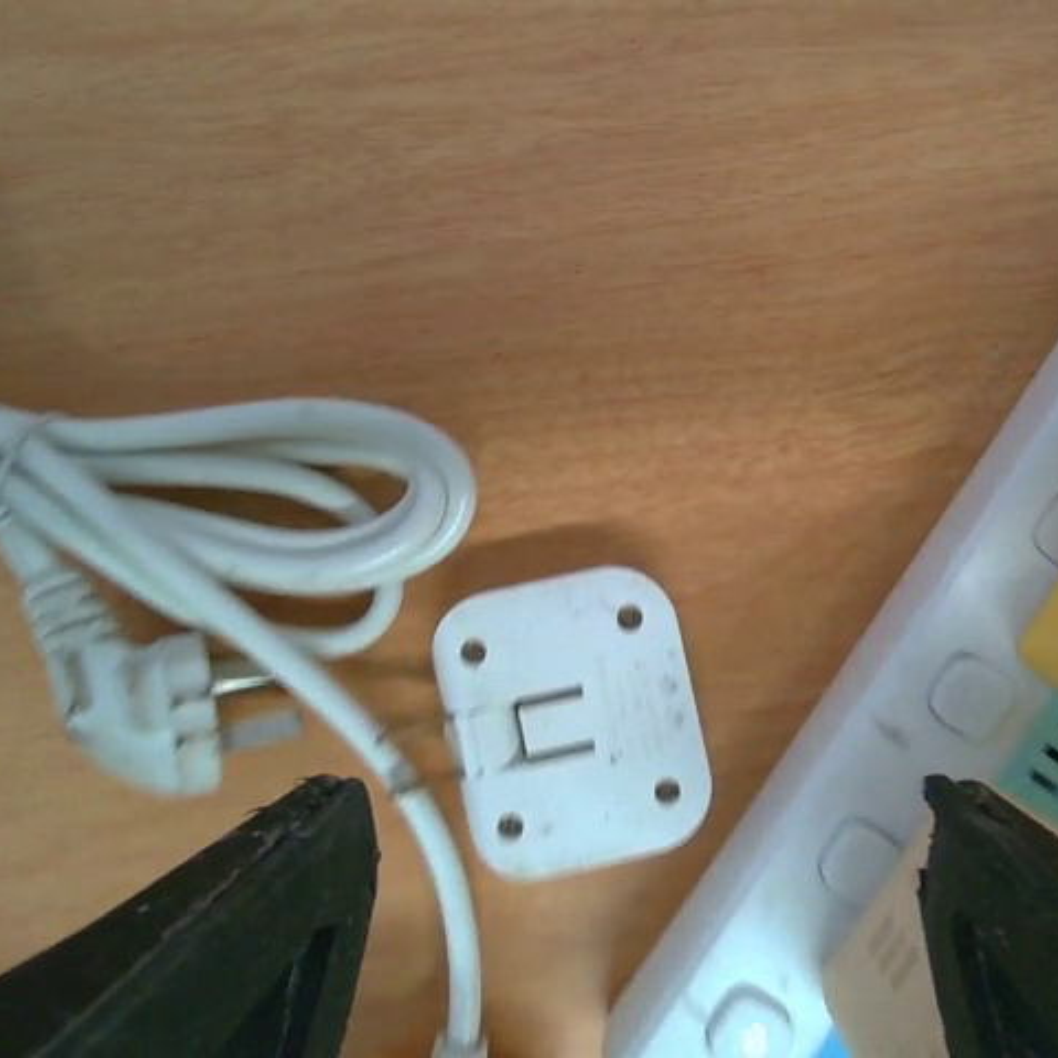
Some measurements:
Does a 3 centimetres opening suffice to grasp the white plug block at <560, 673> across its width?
no

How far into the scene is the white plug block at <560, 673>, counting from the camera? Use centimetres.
The depth is 19 centimetres.

